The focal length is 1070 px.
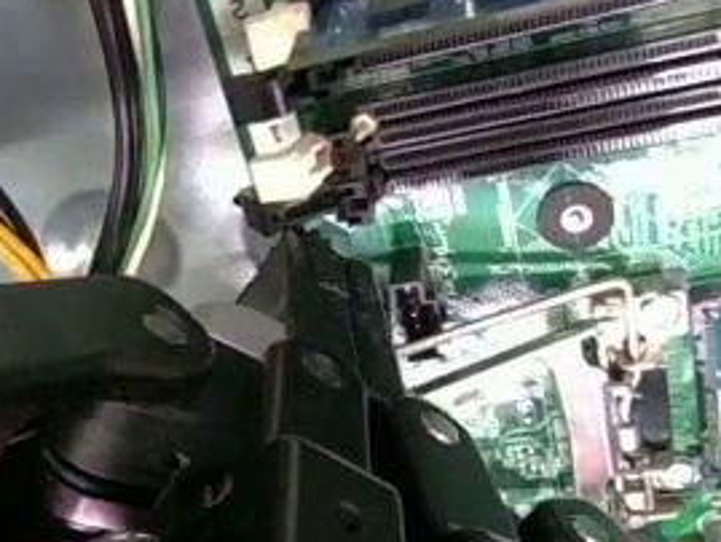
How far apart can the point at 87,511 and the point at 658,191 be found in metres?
0.106

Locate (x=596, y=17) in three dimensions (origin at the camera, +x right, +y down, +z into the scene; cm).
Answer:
(3.2, -3.5, 15.7)

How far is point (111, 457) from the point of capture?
0.360ft

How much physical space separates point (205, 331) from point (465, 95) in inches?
2.37

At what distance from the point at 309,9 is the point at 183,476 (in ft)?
0.220

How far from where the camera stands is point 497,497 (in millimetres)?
124

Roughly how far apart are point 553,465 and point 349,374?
0.258 feet

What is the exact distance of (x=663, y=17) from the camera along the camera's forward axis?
0.516 ft

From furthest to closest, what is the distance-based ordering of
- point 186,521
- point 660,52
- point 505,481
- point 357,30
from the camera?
point 505,481
point 660,52
point 357,30
point 186,521

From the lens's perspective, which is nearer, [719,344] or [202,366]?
[202,366]

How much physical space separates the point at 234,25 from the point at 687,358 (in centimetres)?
9.3

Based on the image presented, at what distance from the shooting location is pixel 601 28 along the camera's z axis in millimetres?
160

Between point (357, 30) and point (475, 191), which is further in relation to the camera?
point (475, 191)

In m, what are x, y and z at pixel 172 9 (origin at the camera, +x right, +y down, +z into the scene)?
(-0.030, -0.041, 0.168)

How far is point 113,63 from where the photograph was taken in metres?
0.163

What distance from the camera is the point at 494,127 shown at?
0.541 ft

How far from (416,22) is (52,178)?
0.085 meters

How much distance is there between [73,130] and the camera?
7.25 inches

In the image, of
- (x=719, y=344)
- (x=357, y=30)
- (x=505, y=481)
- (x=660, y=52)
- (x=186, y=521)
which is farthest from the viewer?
(x=505, y=481)

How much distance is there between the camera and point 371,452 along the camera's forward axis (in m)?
0.128

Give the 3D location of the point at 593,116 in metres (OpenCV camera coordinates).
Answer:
(0.034, -0.022, 0.163)

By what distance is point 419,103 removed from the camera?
162 millimetres
